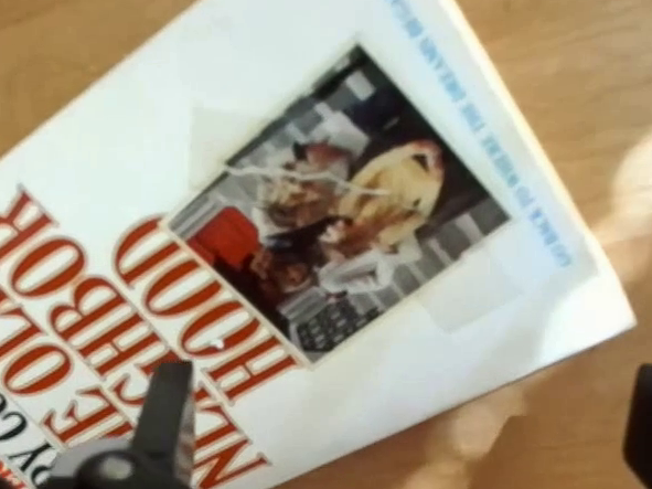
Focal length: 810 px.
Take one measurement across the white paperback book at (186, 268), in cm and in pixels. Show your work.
Actual span ≈ 10.7 cm
Edges: (82, 94), (307, 470)
Apparent span = sqrt((307 - 82)^2 + (470 - 94)^2) = 438 px
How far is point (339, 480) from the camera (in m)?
0.228
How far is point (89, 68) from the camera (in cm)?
18.5
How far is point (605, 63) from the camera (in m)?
0.163
